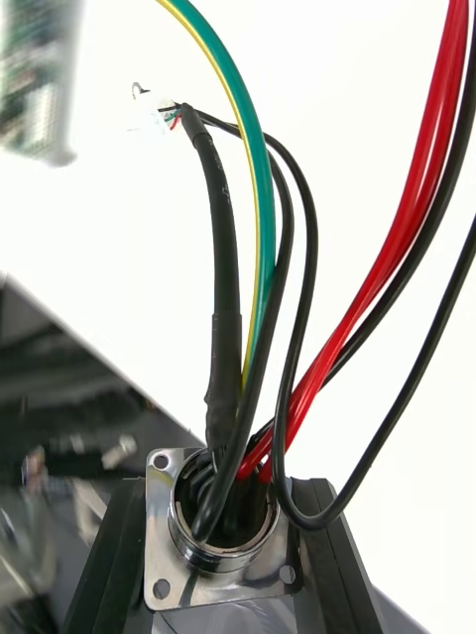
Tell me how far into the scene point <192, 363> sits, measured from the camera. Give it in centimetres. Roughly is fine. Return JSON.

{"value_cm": 48}

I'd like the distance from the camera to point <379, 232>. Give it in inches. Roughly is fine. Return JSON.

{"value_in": 13}

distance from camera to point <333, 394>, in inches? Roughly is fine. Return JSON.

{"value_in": 14}

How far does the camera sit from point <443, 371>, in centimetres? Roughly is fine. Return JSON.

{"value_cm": 30}

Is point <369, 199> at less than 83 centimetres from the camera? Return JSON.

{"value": true}

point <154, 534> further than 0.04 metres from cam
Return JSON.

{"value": true}

